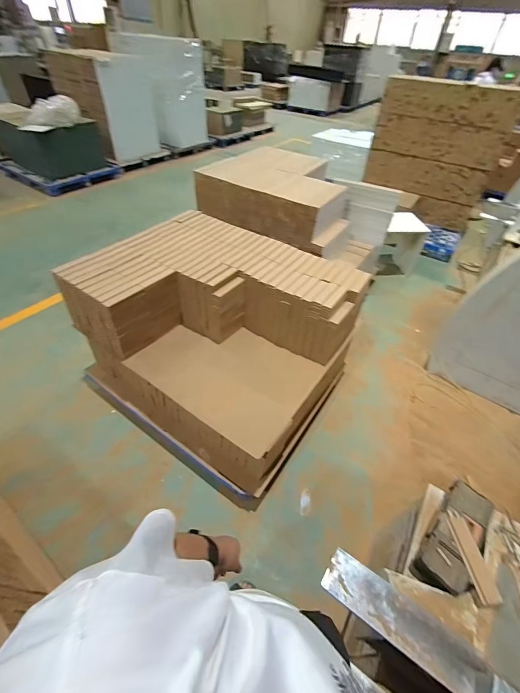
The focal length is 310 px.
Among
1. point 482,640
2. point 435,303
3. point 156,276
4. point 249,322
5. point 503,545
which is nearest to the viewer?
point 482,640

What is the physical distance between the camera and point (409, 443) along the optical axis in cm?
162.7

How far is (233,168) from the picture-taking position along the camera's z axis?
1858 mm

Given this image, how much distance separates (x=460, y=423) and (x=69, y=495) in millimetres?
1938

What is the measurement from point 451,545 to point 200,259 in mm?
1361

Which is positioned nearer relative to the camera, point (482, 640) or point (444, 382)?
point (482, 640)

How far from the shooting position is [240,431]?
1437 millimetres

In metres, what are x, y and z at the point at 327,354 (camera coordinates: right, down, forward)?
(0.302, 0.037, 1.388)

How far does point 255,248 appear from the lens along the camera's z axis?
1511mm

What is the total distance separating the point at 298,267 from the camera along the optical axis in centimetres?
143.0

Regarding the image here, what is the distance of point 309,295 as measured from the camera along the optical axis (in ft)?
4.203

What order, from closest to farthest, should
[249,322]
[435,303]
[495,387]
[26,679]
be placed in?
[26,679]
[249,322]
[495,387]
[435,303]

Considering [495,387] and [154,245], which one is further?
[495,387]

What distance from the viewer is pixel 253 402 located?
147.3 cm

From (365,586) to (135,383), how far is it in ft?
4.088

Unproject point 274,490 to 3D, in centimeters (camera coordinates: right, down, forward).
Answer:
(6.6, 66.7, 142.3)

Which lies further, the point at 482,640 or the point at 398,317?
the point at 398,317

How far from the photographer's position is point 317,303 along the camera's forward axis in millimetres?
1249

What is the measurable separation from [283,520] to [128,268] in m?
1.322

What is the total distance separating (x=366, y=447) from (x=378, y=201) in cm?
147.3

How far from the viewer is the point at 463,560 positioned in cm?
74.3

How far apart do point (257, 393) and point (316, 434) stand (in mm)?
395

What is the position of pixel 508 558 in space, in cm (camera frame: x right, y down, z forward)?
(62.6, 53.5, 77.7)
